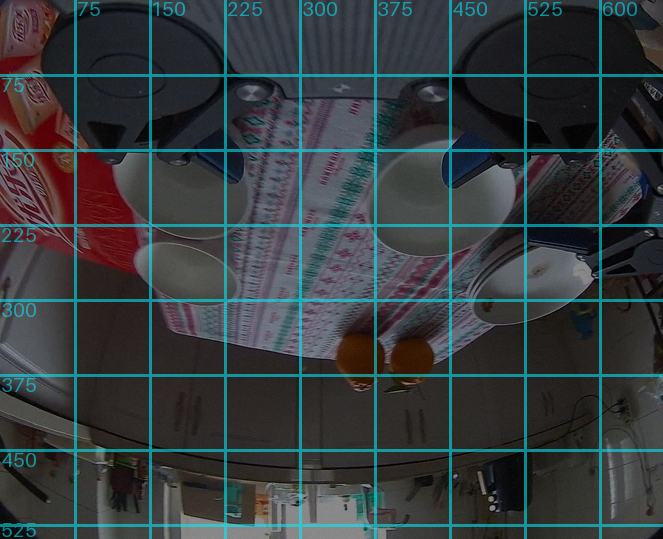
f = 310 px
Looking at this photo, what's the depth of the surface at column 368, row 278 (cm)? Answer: 37.6 centimetres
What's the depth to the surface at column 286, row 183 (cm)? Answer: 26.0 centimetres
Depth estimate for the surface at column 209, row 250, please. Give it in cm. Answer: 24.8 centimetres
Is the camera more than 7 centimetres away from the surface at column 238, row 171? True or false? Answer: true
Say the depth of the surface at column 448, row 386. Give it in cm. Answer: 119.5 centimetres
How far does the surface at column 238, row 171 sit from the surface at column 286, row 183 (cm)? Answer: 13.9 centimetres
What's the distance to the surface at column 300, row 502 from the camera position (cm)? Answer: 107.4 centimetres
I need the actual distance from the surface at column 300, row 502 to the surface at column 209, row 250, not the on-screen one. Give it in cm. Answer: 141.3 centimetres
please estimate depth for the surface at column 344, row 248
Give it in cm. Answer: 33.0 centimetres
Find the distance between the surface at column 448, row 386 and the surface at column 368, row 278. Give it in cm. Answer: 107.2 centimetres
